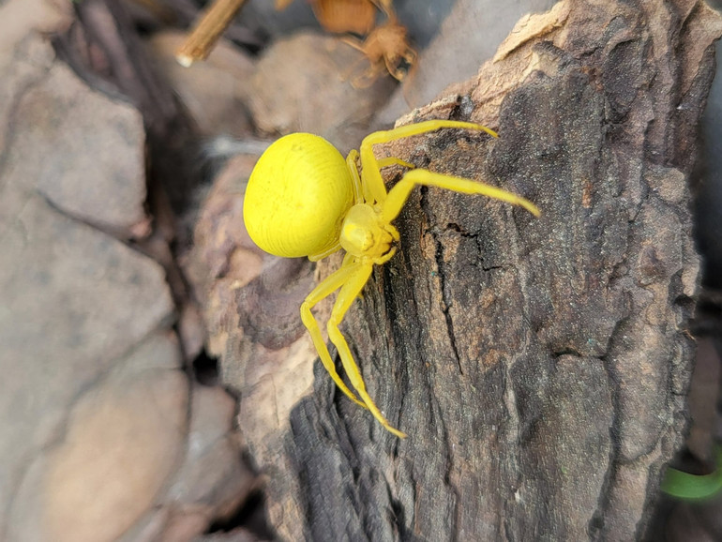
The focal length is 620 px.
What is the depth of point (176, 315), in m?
0.04
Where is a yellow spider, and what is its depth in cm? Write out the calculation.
Pixel: (341, 218)
Opposite edges: (322, 362), (367, 137)
Size in pixels = sqrt((367 - 322)^2 + (362 - 137)^2) = 229 px
Actual size: about 1.3 cm
Depth = focal length * actual size / size in pixels = 620 * 1.3 / 229 = 3.5 cm
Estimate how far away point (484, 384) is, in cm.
3.2
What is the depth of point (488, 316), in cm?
3.2
